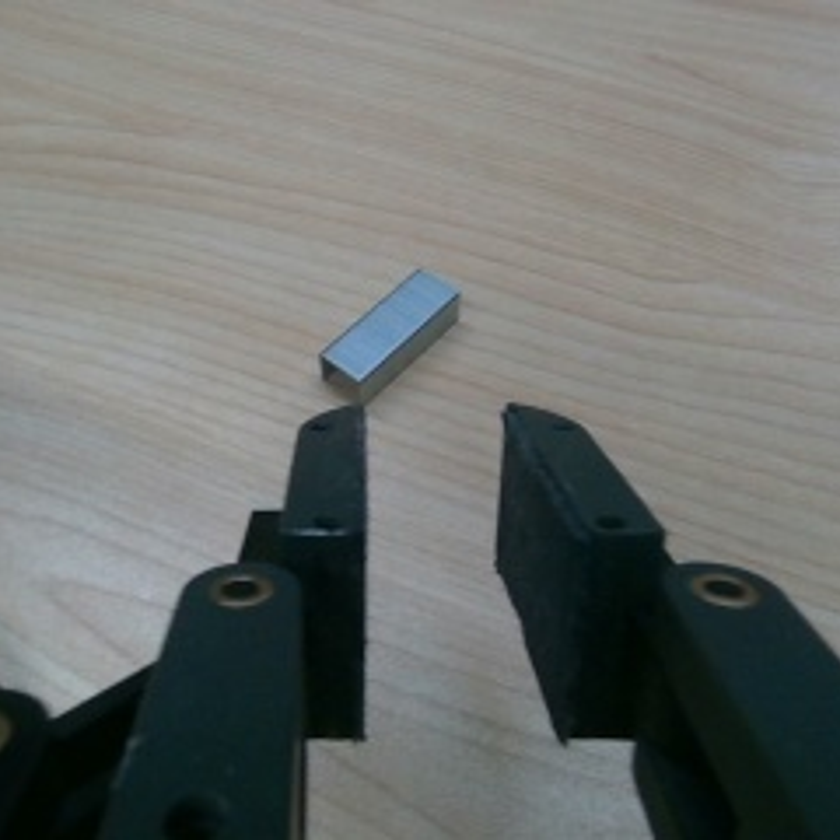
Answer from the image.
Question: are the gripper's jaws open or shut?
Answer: the gripper is open.

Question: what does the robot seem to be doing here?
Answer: reaching for a small metal object

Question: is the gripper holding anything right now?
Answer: no, there's nothing between its fingers.

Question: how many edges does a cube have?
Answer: twelve edges

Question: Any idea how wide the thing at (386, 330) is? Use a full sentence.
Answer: In reality, the thing at (386, 330) is 15mm wide.

